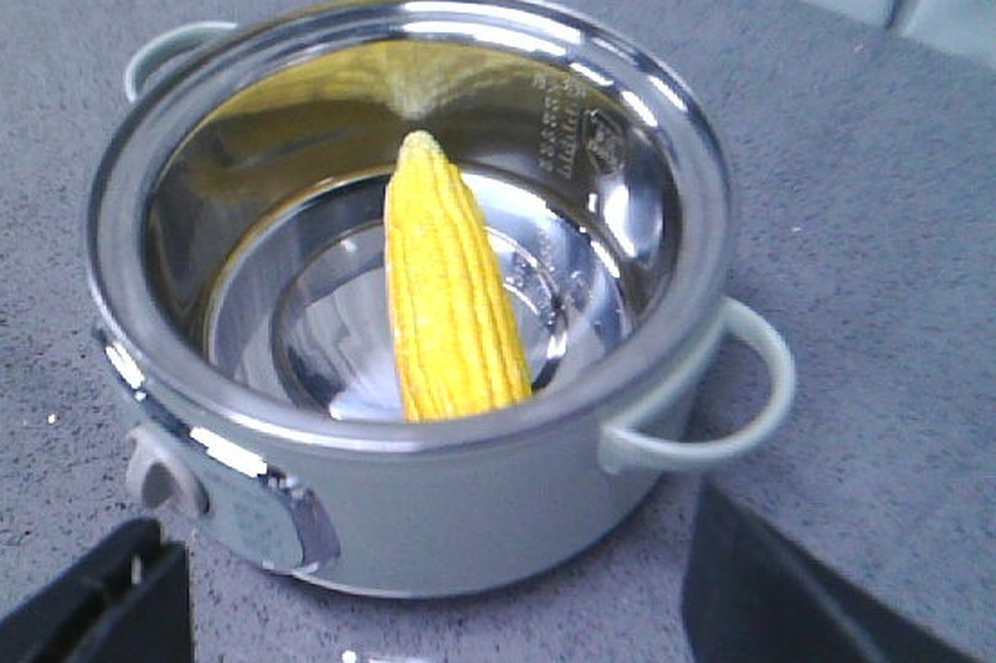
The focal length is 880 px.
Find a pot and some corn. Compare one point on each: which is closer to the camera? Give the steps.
Pot: pixel (236, 235), depth: about 40.5 cm
Corn: pixel (461, 363), depth: about 32.6 cm
Compare the depths: 32.6 < 40.5
Answer: corn
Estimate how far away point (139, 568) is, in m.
0.100
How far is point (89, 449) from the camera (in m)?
0.420
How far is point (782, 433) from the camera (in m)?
0.412
